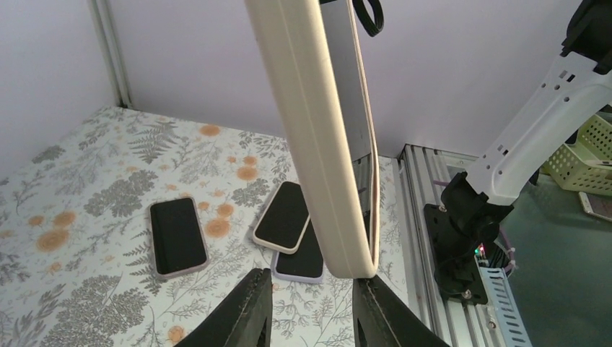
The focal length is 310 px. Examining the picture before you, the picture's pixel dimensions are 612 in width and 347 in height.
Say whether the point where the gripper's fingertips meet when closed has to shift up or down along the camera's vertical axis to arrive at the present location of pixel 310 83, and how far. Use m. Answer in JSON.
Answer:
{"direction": "up", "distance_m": 0.051}

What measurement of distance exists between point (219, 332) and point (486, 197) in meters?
0.444

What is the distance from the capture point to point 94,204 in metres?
0.525

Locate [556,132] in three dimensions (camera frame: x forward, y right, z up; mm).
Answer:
(363, 292, 47)

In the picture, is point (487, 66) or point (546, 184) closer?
point (487, 66)

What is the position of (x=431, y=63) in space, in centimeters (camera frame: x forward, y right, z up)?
(65.8, 26.4, 23.1)

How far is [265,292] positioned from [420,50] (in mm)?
672

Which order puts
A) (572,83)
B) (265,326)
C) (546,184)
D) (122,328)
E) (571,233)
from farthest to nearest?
(546,184), (571,233), (122,328), (572,83), (265,326)

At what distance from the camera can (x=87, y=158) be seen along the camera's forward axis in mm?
604

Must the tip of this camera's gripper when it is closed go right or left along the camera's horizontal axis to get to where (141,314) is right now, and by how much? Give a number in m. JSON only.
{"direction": "left", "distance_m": 0.218}

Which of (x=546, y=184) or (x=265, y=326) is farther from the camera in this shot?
(x=546, y=184)

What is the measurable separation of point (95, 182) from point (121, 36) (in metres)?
0.356

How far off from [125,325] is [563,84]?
1.950ft

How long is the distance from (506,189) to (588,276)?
30.8 cm

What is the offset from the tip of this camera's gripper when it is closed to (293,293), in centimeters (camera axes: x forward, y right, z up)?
(35.6, -2.2, -14.1)

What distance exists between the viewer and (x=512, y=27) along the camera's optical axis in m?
0.598

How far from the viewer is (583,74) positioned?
0.331m

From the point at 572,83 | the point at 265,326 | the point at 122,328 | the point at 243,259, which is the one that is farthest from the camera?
the point at 243,259

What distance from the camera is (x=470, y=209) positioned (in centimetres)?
44.4

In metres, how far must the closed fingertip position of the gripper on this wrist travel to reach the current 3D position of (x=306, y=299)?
0.382

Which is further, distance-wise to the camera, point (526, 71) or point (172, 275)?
point (526, 71)

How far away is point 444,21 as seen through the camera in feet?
1.988

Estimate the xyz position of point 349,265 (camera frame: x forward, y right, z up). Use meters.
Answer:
(0.080, 0.011, -0.024)

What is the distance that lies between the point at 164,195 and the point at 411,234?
0.456 metres

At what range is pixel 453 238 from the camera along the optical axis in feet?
1.653

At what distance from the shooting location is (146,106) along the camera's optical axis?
2.647 ft

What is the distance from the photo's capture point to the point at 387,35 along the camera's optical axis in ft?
2.083
